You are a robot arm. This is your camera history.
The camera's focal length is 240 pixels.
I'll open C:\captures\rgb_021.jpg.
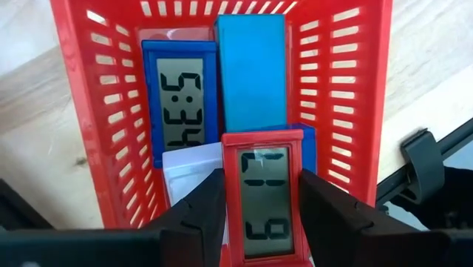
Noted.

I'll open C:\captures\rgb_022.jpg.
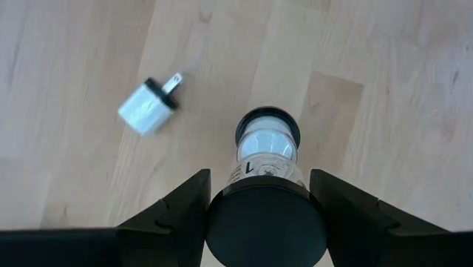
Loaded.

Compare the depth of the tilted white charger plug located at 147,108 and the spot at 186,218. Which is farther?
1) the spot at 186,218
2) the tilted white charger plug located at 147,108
2) the tilted white charger plug located at 147,108
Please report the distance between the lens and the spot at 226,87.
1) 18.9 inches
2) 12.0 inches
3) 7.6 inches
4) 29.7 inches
3) 7.6 inches
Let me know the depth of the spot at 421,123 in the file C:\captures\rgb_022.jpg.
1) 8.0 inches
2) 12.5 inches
1) 8.0 inches
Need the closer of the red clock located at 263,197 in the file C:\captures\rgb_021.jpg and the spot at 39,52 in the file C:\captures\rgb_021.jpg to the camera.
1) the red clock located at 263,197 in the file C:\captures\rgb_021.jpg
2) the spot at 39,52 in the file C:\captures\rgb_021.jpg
1) the red clock located at 263,197 in the file C:\captures\rgb_021.jpg
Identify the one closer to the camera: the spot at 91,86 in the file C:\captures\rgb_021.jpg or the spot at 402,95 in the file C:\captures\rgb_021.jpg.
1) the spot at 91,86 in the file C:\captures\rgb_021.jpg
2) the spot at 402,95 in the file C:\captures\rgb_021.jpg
1) the spot at 91,86 in the file C:\captures\rgb_021.jpg
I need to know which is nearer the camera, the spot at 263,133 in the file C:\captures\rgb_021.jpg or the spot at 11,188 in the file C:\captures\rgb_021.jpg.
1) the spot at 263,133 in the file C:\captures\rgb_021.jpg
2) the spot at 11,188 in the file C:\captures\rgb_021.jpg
1) the spot at 263,133 in the file C:\captures\rgb_021.jpg
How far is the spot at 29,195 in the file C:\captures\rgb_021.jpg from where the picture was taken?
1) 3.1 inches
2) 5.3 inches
2) 5.3 inches
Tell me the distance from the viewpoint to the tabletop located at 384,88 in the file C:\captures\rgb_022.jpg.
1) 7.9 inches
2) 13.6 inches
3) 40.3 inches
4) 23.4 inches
1) 7.9 inches
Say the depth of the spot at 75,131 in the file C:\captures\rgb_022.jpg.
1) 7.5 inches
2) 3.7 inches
1) 7.5 inches
